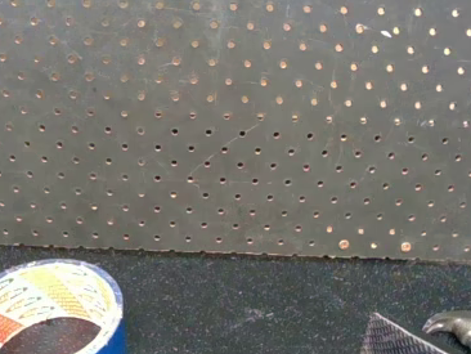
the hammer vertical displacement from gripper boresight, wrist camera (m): 0.132 down
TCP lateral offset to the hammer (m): 0.188 right
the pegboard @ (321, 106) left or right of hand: right
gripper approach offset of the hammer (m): 0.131
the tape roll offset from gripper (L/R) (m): 0.090 left
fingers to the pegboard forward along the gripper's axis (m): 0.237
